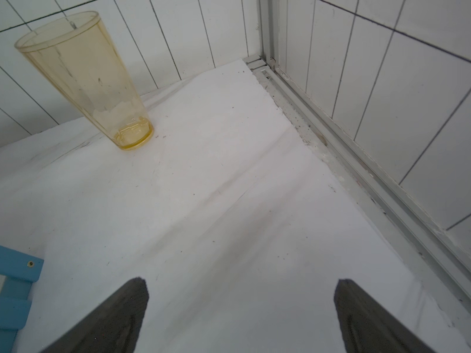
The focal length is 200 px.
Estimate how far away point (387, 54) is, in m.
0.202
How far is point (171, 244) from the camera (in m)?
0.199
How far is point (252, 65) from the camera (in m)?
0.401
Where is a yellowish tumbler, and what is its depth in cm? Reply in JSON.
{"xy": [88, 78], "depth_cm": 21.2}
